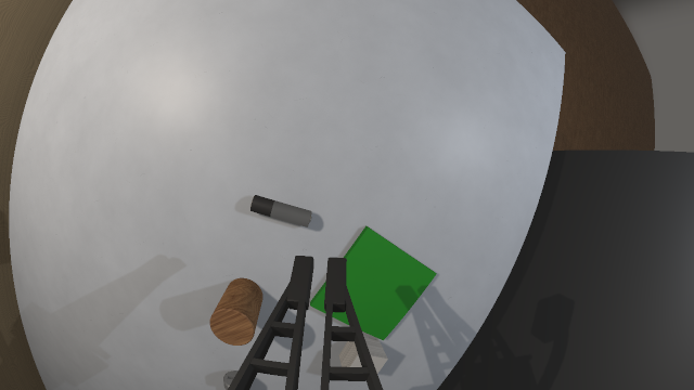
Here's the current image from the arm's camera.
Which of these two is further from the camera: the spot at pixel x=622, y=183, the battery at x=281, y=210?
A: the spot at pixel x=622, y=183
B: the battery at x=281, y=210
A
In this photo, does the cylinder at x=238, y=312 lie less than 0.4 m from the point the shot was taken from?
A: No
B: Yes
B
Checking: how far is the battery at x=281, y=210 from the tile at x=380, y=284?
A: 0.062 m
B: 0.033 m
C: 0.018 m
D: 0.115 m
D
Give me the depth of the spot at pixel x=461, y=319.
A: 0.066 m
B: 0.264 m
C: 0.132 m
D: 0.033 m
B
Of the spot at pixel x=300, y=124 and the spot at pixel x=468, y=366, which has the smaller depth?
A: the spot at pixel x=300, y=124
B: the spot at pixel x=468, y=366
A
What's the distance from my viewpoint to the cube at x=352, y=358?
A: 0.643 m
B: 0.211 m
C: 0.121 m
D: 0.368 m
B
